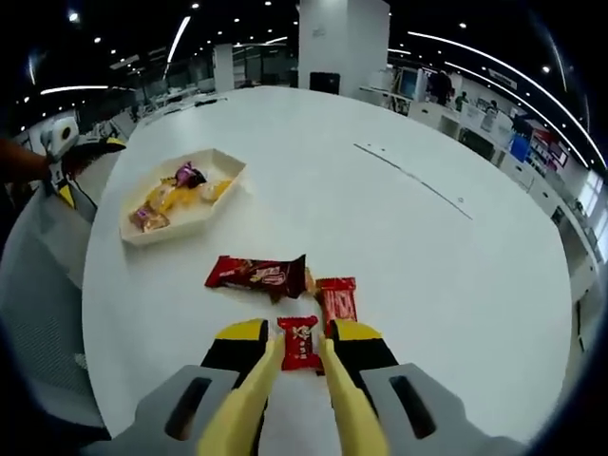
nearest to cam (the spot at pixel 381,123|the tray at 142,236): the tray at 142,236
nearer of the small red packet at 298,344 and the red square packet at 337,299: the small red packet
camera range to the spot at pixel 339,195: 27.5 cm
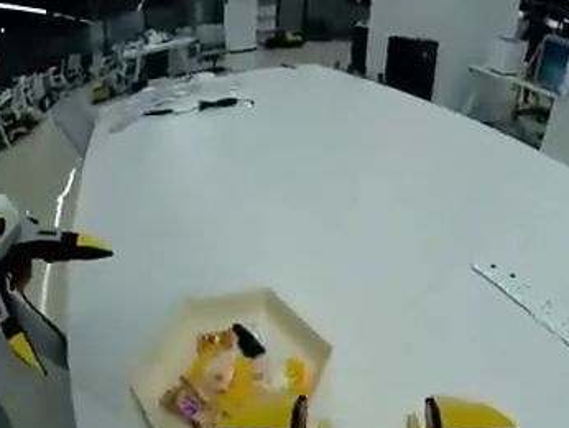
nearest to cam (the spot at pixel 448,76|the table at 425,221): the table at 425,221
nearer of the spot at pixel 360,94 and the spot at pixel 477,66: the spot at pixel 360,94
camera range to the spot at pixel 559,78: 159.2 cm
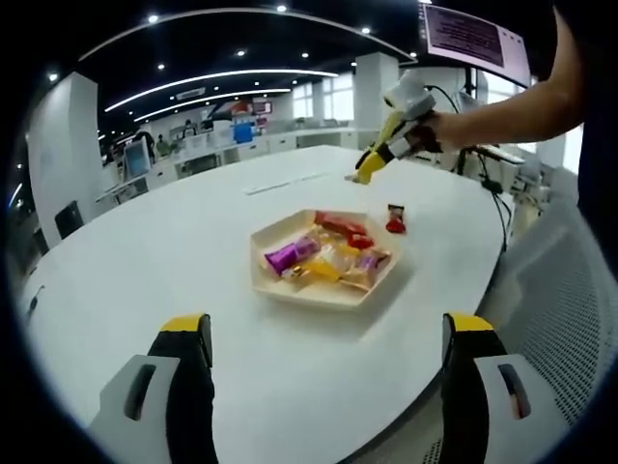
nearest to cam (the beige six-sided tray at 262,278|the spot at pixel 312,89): the beige six-sided tray at 262,278
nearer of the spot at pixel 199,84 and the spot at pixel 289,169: the spot at pixel 289,169
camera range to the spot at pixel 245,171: 82.5 cm
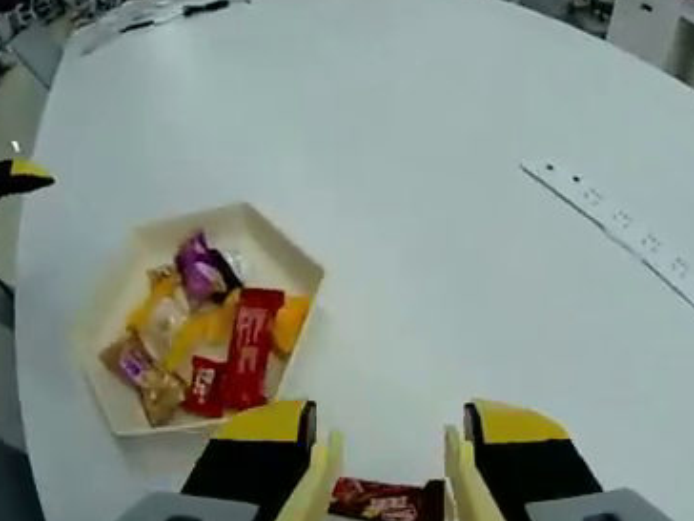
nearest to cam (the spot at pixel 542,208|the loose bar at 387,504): the loose bar at 387,504
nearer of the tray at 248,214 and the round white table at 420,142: the tray
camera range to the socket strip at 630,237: 33.6 cm
